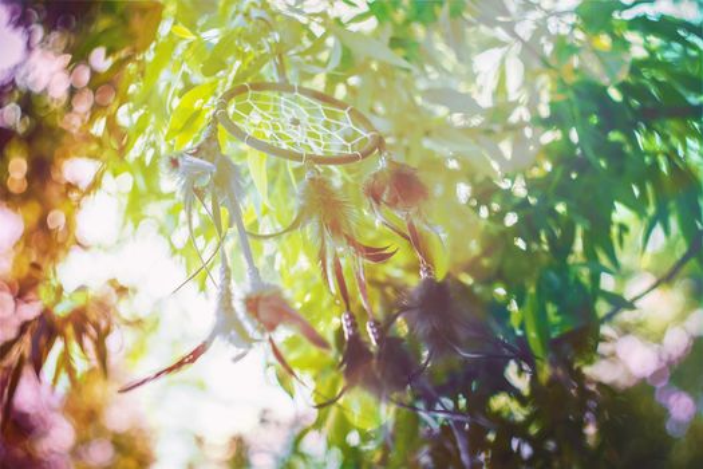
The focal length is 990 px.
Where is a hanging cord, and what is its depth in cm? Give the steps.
Position in the image: (230, 197)
Endpoints: (218, 106), (257, 288)
Size in pixels = sqrt((257 - 218)**2 + (288 - 106)**2) = 186 px
Actual size ~ 17.5 cm
Depth = focal length * actual size / size in pixels = 990 * 17.5 / 186 = 93.1 cm
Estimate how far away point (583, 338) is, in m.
1.012
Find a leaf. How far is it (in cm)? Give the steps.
Position in the image: (537, 328)
Endpoints: (533, 292), (542, 378)
Size in pixels = sqrt((542 - 533)**2 + (378 - 292)**2) = 86 px
Actual size ~ 8.9 cm
Depth = focal length * actual size / size in pixels = 990 * 8.9 / 86 = 102.5 cm
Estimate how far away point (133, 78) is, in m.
1.131
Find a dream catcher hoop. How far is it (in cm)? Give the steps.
Position in the image: (297, 123)
Endpoints: (218, 105), (382, 145)
Size in pixels = sqrt((382 - 218)**2 + (145 - 105)**2) = 169 px
Actual size ~ 17.1 cm
Depth = focal length * actual size / size in pixels = 990 * 17.1 / 169 = 100.2 cm
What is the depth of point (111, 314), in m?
1.087
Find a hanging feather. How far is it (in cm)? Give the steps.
Position in the image: (330, 223)
Endpoints: (299, 194), (382, 261)
Size in pixels = sqrt((382 - 299)**2 + (261 - 194)**2) = 107 px
Actual size ~ 10.1 cm
Depth = focal length * actual size / size in pixels = 990 * 10.1 / 107 = 93.4 cm
